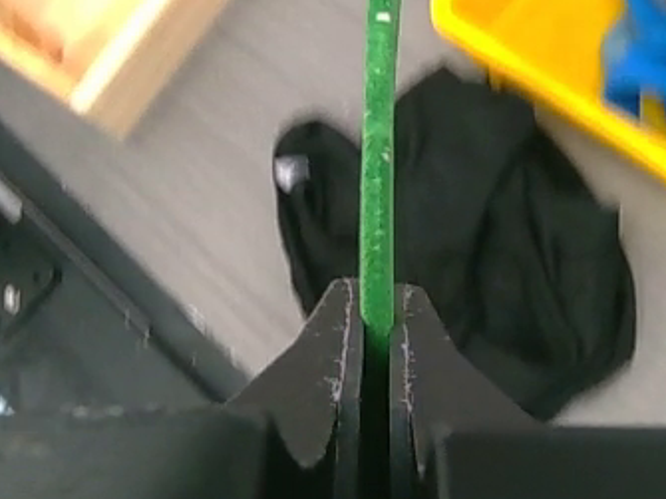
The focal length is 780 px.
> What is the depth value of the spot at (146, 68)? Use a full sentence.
The range from the camera to the spot at (146, 68) is 56.8 cm.
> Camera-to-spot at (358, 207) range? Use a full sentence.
Along the camera's viewing axis, the spot at (358, 207) is 44.6 cm out.
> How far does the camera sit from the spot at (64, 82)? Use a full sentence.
In this image, the depth of the spot at (64, 82) is roughly 55.8 cm.
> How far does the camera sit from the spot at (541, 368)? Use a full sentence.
The camera sees the spot at (541, 368) at a depth of 38.8 cm.
